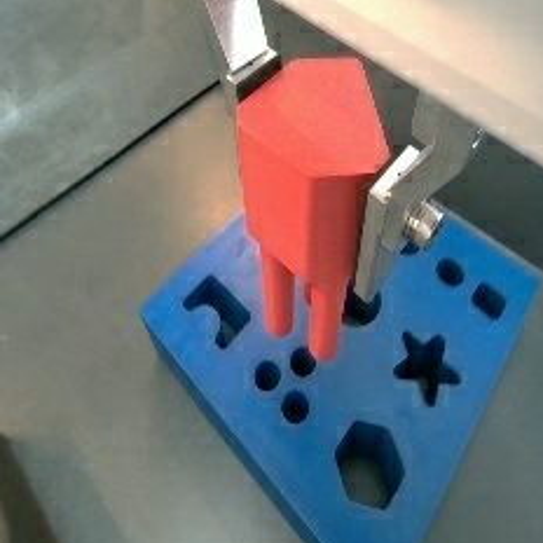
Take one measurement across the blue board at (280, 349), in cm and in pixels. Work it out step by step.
Real size ≈ 23.7 cm
Edge pixels: (158, 293), (468, 437)
Size in pixels = √((468 − 158)² + (437 − 293)²) = 342 px
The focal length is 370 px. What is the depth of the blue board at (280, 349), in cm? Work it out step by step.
Distance from the camera = focal length × real size / size in pixels = 370 × 23.7 / 342 = 25.6 cm
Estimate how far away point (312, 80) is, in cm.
12.8
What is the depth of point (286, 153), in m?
0.11
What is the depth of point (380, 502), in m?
0.26
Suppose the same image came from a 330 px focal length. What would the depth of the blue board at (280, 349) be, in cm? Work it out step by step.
Distance from the camera = focal length × real size / size in pixels = 330 × 23.7 / 342 = 22.9 cm
